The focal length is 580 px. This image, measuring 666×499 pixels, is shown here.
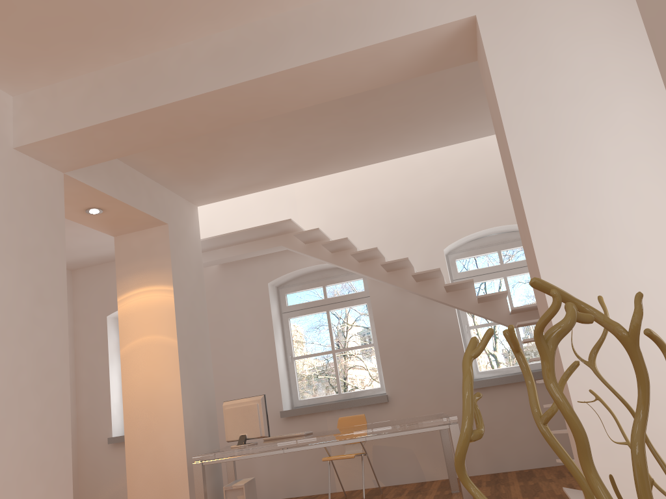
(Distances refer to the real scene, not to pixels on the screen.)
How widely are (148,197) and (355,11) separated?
300cm

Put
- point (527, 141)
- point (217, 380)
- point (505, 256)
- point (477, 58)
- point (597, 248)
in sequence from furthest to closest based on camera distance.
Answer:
point (505, 256)
point (217, 380)
point (477, 58)
point (527, 141)
point (597, 248)

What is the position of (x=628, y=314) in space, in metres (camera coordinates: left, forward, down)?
(-1.41, 2.75, 0.31)

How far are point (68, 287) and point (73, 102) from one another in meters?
4.99

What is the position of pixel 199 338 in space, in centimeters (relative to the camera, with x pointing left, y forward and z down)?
(139, 602, 93)

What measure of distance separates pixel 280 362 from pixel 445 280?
91.9 inches

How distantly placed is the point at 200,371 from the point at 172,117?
9.65 feet

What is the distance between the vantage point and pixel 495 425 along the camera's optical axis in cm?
645

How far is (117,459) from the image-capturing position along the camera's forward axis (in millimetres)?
7537

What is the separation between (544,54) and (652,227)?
1.09 metres

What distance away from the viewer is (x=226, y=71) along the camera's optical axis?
3.64 meters

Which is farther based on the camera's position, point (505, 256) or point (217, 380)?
point (505, 256)

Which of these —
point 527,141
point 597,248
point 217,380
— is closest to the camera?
point 597,248

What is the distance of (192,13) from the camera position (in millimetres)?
3510

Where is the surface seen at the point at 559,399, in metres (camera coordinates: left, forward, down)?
(-0.24, 0.61, 0.16)

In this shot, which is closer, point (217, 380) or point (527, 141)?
point (527, 141)

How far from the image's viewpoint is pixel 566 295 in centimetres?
77

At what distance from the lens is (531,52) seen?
3155mm

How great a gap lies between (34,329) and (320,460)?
4078 millimetres

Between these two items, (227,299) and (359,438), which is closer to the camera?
(359,438)

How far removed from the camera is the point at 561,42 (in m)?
3.12

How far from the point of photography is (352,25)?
3477 millimetres

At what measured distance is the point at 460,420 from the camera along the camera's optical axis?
6.56 m
